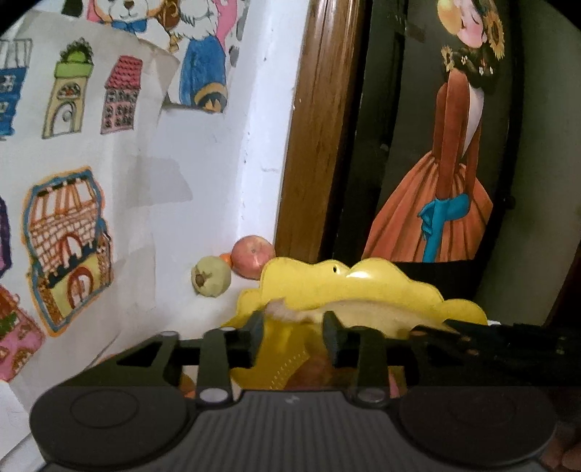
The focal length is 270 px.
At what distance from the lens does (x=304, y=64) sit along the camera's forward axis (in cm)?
33.8

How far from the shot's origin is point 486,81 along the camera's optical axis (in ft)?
1.95

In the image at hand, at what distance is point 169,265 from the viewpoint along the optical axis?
0.28 metres

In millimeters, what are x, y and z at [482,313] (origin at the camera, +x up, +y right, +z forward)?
(-56, 173, 196)

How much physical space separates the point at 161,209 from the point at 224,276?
0.13 metres

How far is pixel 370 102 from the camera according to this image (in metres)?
0.54

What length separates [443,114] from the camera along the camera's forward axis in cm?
60.3

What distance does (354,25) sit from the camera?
301mm

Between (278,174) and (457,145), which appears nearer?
(278,174)

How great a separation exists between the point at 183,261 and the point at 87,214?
0.527ft

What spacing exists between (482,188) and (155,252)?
999 mm

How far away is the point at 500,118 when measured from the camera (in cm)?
67.5

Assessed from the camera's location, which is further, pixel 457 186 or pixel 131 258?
pixel 457 186

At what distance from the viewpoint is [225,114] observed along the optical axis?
31.3 centimetres

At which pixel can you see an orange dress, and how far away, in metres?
[406,212], 0.704 metres

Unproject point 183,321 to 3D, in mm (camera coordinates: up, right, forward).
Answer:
(-82, -126, 290)

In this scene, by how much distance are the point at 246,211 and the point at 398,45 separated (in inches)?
22.21

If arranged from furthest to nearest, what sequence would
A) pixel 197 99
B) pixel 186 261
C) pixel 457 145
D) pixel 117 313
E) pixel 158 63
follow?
pixel 457 145, pixel 186 261, pixel 197 99, pixel 117 313, pixel 158 63
